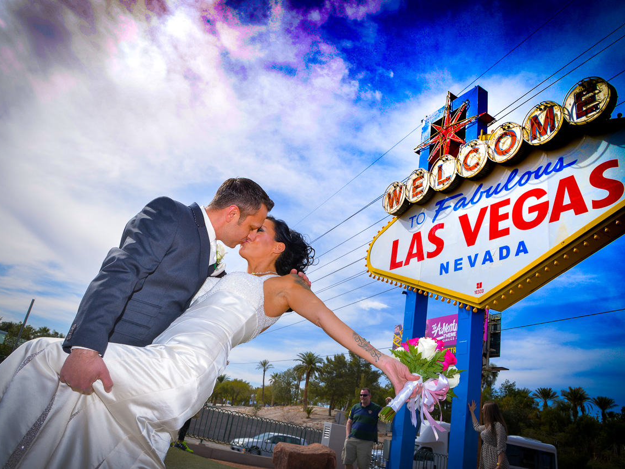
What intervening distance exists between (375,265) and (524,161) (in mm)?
4077

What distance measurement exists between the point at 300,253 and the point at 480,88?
834 centimetres

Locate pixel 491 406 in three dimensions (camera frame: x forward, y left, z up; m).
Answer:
(6.81, -3.35, -3.24)

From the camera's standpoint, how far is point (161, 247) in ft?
6.55

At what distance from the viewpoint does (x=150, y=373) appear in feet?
5.69

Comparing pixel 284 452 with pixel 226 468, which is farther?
pixel 284 452

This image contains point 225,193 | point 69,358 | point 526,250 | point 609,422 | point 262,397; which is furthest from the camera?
point 262,397

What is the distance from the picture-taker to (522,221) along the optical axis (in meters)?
6.61

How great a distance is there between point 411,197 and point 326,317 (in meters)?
7.17

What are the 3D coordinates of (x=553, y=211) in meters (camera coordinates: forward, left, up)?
(6.21, -4.09, 0.39)

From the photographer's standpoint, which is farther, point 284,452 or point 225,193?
point 284,452

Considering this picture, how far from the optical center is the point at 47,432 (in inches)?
63.1

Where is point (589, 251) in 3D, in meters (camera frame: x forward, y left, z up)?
(5.78, -4.37, -0.27)

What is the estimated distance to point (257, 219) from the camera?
273 cm

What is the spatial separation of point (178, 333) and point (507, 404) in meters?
55.7

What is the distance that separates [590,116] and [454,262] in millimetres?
3348

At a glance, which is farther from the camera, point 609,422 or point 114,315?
point 609,422

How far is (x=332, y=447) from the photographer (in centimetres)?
1162

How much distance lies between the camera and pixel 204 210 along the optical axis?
244 centimetres

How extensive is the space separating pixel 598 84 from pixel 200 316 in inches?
278

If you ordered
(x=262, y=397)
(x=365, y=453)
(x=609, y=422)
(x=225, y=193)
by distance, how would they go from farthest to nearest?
(x=262, y=397)
(x=609, y=422)
(x=365, y=453)
(x=225, y=193)

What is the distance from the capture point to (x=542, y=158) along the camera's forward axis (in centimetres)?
678

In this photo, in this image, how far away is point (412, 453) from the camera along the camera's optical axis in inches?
289
